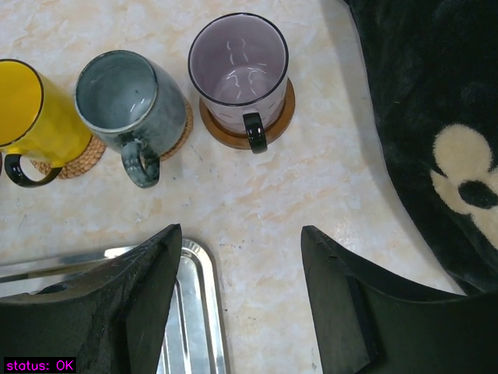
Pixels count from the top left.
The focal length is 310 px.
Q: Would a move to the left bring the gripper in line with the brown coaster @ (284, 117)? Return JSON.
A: {"estimate": false}
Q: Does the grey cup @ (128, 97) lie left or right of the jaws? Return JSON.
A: {"estimate": "left"}
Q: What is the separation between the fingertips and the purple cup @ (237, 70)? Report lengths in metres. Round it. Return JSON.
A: {"estimate_m": 0.24}
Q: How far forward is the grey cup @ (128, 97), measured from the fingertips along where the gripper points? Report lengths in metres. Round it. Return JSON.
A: {"estimate_m": 0.22}
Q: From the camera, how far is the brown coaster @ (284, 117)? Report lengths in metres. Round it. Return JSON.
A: {"estimate_m": 0.34}
